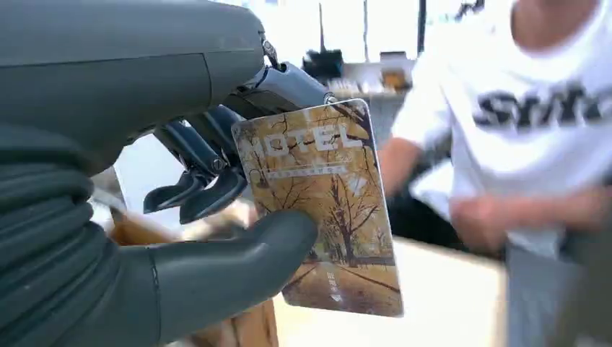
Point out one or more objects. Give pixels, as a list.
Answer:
- card [321, 210]

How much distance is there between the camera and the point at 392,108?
101.86 inches

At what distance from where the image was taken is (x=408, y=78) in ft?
8.687
